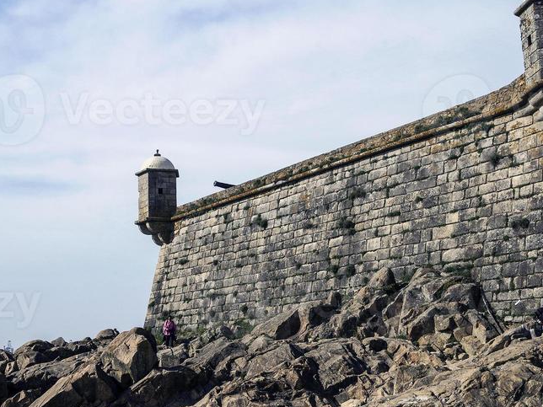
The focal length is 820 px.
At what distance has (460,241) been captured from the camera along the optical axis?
56.5 ft

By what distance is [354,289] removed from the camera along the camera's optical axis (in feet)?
63.7

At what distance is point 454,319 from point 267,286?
26.9ft

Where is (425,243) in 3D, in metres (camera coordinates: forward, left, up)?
(18.05, -3.34, -0.85)

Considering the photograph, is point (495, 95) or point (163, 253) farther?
point (163, 253)

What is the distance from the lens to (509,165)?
16610 mm

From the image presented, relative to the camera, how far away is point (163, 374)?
14981 mm

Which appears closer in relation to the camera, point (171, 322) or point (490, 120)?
point (490, 120)

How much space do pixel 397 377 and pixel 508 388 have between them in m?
2.56

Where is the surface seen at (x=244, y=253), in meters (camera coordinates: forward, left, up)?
(23.89, 0.79, -1.42)

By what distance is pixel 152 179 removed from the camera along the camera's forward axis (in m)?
28.1

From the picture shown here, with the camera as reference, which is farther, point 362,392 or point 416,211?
point 416,211

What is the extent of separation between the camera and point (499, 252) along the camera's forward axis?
16320 mm

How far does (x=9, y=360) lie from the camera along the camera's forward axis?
22735 mm

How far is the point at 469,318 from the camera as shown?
49.0 ft

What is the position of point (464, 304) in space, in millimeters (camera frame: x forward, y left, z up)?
(15403, -3541, -1846)

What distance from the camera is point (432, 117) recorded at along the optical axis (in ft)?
61.3

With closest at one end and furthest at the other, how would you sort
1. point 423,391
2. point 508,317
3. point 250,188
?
point 423,391 < point 508,317 < point 250,188

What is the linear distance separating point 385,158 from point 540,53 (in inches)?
212

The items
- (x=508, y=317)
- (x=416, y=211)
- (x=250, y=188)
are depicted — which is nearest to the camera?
(x=508, y=317)

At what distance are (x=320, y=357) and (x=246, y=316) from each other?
825 centimetres

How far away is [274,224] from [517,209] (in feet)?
26.9

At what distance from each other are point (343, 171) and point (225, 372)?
7300mm
